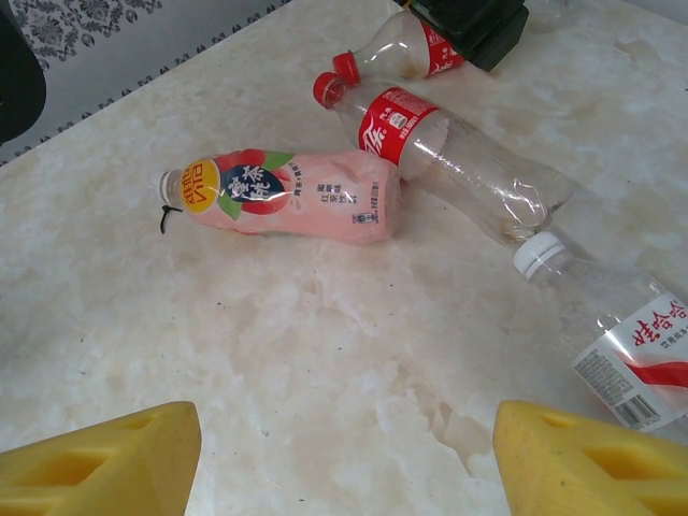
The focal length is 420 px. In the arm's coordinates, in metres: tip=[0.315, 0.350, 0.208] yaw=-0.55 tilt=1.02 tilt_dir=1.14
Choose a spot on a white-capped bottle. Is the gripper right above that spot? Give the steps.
White-capped bottle: at (624, 323)
Going straight down, the gripper lands at: (400, 486)
Offset right in the image ≈ 0.126 m
Offset up in the image ≈ 0.070 m
Image right, in the arm's axes = (cos(yaw), sin(yaw)) = (cos(-0.55), sin(-0.55)) = (0.853, -0.523)
Image up, in the arm's axes = (-sin(yaw), cos(yaw)) = (0.523, 0.853)
Move = offset right * image right + offset up * image up = 0.126 * (0.853, -0.523) + 0.070 * (0.523, 0.853) = (0.144, -0.006) m
Target = tip + move = (0.315, 0.350) + (0.144, -0.006) = (0.459, 0.344) m
Length of the move = sqrt(0.144^2 + (-0.006)^2) = 0.144 m
Lined up (within 0.02 m)? 0.144 >= 0.02, so no
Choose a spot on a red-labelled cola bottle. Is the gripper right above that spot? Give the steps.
Red-labelled cola bottle: at (452, 161)
Going straight down, the gripper lands at: (400, 486)
Offset right in the image ≈ 0.056 m
Offset up in the image ≈ 0.213 m
Image right, in the arm's axes = (cos(yaw), sin(yaw)) = (cos(-0.55), sin(-0.55)) = (0.853, -0.523)
Image up, in the arm's axes = (-sin(yaw), cos(yaw)) = (0.523, 0.853)
Move = offset right * image right + offset up * image up = 0.056 * (0.853, -0.523) + 0.213 * (0.523, 0.853) = (0.159, 0.152) m
Target = tip + move = (0.315, 0.350) + (0.159, 0.152) = (0.474, 0.502) m
Length of the move = sqrt(0.159^2 + 0.152^2) = 0.220 m
Lined up (within 0.02 m)? 0.220 >= 0.02, so no
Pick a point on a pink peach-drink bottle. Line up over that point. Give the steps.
Pink peach-drink bottle: at (301, 194)
Going straight down, the gripper lands at: (400, 486)
Offset right in the image ≈ -0.055 m
Offset up in the image ≈ 0.186 m
Image right, in the arm's axes = (cos(yaw), sin(yaw)) = (cos(-0.55), sin(-0.55)) = (0.853, -0.523)
Image up, in the arm's axes = (-sin(yaw), cos(yaw)) = (0.523, 0.853)
Move = offset right * image right + offset up * image up = -0.055 * (0.853, -0.523) + 0.186 * (0.523, 0.853) = (0.050, 0.187) m
Target = tip + move = (0.315, 0.350) + (0.050, 0.187) = (0.365, 0.537) m
Length of the move = sqrt(0.050^2 + 0.187^2) = 0.194 m
Lined up before moving (within 0.02 m)? 0.194 >= 0.02, so no
